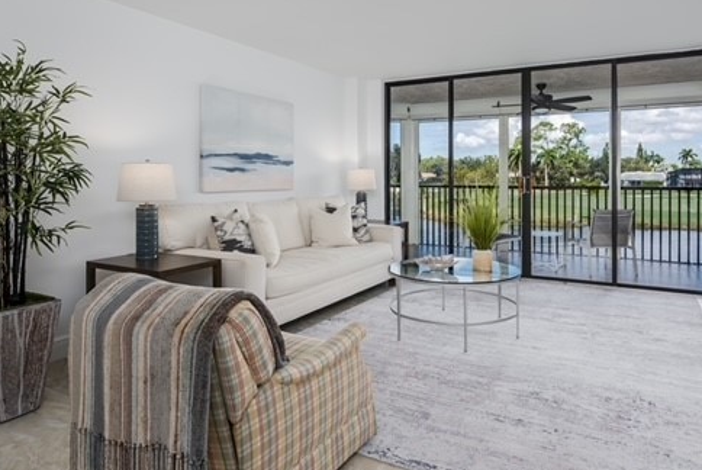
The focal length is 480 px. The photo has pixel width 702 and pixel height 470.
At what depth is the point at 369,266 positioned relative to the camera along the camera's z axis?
447cm

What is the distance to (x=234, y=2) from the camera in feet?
11.2

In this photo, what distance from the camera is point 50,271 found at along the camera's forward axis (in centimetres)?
319

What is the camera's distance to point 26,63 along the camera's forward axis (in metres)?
3.04

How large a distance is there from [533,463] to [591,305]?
2673 mm

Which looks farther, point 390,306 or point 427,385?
point 390,306

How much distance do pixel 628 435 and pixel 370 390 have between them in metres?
1.14

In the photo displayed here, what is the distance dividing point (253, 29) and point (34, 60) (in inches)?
63.8

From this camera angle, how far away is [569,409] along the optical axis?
7.56ft

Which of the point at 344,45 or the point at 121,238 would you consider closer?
the point at 121,238

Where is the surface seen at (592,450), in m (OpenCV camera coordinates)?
(0.99, 0.88, 1.96)

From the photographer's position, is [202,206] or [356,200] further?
[356,200]

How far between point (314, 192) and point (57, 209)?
284 centimetres

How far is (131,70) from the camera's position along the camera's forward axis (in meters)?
3.59

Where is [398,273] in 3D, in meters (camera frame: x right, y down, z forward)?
(0.35, 0.27, 3.46)

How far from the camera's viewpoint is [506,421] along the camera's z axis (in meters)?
2.22

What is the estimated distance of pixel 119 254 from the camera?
360cm

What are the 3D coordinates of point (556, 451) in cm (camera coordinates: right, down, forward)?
(84, 88, 196)

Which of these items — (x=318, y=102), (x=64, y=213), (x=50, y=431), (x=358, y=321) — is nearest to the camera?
(x=50, y=431)

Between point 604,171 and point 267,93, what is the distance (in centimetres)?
366

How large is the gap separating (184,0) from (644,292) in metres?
4.78

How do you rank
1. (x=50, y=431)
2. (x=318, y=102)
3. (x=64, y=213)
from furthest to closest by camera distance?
(x=318, y=102), (x=64, y=213), (x=50, y=431)

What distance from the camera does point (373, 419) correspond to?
2111 millimetres
